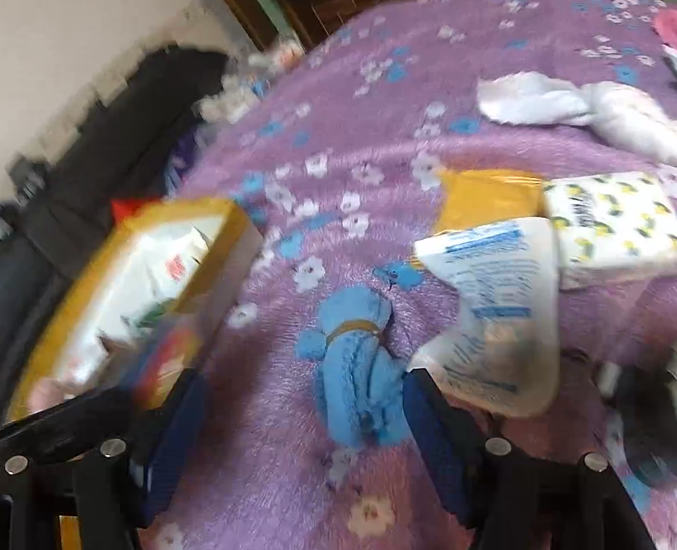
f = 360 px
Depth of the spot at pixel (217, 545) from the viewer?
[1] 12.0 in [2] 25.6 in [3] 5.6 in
[3] 5.6 in
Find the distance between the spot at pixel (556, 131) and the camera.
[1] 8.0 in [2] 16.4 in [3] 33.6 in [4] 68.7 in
[1] 8.0 in
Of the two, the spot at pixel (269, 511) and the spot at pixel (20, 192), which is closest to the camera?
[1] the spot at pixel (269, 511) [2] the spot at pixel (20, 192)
[1] the spot at pixel (269, 511)
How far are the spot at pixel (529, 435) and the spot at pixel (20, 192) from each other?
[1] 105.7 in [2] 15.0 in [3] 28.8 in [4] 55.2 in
[4] 55.2 in
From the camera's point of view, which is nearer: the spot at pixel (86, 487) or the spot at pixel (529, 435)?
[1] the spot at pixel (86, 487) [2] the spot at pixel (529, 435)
[1] the spot at pixel (86, 487)
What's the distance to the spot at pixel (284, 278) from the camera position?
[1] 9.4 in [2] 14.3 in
[1] 9.4 in
